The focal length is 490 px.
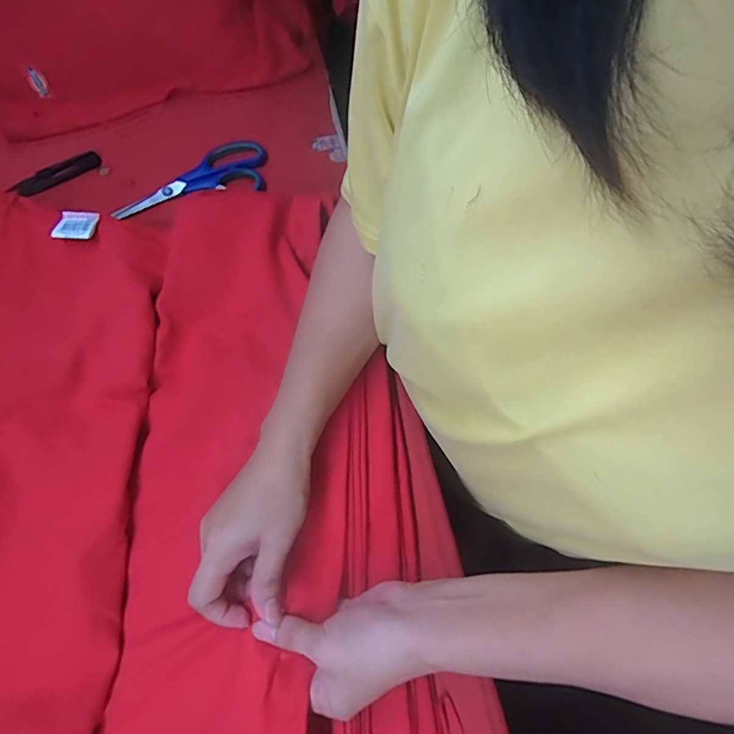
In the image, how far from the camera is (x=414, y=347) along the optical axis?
28.7cm

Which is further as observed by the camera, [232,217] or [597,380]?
[232,217]

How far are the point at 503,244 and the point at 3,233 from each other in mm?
447

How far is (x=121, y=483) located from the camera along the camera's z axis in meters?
0.375

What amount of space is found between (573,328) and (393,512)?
0.801 feet

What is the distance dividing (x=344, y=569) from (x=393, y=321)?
19.3 centimetres

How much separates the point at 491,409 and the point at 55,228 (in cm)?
41.1

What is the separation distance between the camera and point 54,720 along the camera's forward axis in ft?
1.042

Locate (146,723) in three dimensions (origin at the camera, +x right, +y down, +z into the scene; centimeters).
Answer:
(-14.6, 23.7, 32.3)

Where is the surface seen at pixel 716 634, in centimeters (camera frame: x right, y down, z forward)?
(17.5, 13.4, 24.5)

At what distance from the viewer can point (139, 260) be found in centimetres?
43.2

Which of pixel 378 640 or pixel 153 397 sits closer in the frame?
pixel 378 640

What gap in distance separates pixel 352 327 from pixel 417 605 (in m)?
0.195

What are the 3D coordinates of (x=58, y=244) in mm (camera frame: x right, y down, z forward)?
(-274, -108, 432)

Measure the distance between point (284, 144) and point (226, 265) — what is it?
0.256 meters

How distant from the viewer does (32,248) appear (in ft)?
1.411

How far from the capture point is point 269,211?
0.450 m

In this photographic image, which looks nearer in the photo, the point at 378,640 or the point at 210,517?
the point at 378,640

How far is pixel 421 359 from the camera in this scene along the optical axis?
28.7 centimetres

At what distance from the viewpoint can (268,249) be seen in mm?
442

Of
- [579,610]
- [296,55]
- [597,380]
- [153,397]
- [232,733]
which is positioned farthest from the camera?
[296,55]

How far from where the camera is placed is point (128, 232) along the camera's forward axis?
44.6 cm

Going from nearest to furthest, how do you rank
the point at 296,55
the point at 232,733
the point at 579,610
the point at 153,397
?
the point at 579,610, the point at 232,733, the point at 153,397, the point at 296,55
